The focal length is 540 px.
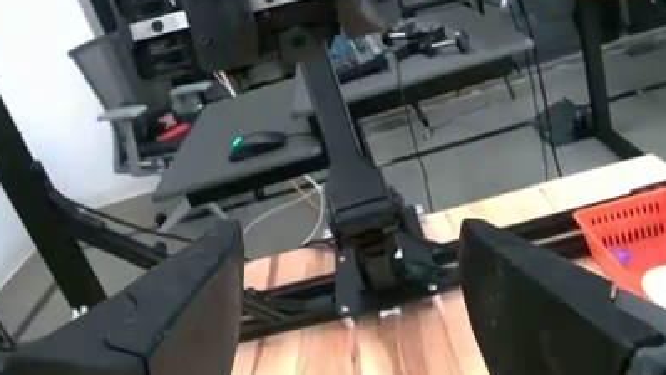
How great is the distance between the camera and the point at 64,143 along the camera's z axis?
3181 millimetres

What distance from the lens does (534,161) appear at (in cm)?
258.3

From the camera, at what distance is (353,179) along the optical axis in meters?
0.623

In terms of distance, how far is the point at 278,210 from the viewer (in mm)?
2944

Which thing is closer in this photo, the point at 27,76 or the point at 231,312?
the point at 231,312

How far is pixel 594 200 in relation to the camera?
72.6 cm

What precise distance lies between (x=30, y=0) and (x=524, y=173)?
289.3 centimetres

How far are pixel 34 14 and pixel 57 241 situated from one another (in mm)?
3005

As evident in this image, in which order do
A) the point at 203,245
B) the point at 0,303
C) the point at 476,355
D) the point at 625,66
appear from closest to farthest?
1. the point at 203,245
2. the point at 476,355
3. the point at 0,303
4. the point at 625,66

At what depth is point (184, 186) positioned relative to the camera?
1.071 m

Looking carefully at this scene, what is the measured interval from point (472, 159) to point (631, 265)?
7.223ft

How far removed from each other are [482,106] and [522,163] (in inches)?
33.18

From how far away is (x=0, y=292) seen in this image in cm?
303.2

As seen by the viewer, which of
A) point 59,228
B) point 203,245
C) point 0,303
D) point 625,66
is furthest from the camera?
point 625,66

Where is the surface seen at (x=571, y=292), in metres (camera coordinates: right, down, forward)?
(0.032, 0.014, 0.075)

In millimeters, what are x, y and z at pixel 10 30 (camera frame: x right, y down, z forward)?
(-1826, -885, 2910)

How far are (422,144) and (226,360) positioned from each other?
3078 mm

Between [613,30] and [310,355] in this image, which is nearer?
[310,355]

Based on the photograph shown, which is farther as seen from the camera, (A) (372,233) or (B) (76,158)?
(B) (76,158)

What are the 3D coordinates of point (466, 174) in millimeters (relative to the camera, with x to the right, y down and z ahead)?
(643, -66, 2663)

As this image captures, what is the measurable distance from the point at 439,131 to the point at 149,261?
272.6 cm

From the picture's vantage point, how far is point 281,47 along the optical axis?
30.4 cm

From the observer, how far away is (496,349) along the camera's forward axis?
9.2 centimetres
